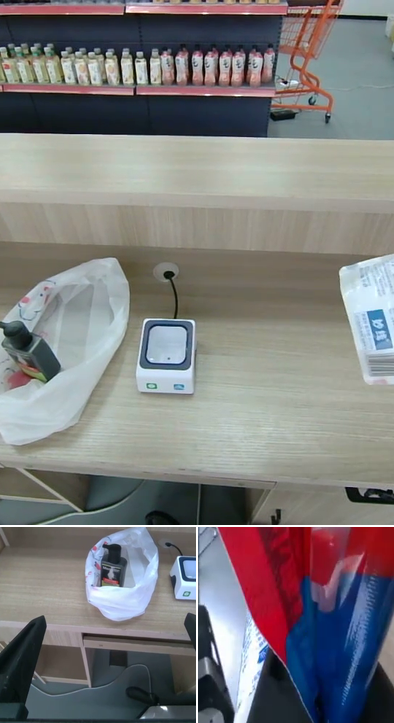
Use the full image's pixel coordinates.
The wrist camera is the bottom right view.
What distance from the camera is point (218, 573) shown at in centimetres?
279.0

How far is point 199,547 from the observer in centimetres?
355.3

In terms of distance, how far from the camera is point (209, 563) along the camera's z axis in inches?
122.18

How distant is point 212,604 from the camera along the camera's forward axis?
257.4 centimetres

